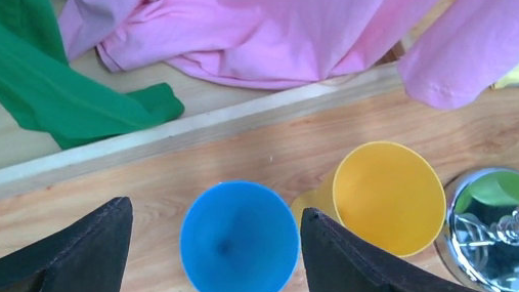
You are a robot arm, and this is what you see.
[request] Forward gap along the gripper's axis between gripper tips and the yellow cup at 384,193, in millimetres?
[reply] Around 122 mm forward.
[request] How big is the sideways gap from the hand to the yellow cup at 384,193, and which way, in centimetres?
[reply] Roughly 14.4 cm to the right for the yellow cup at 384,193.
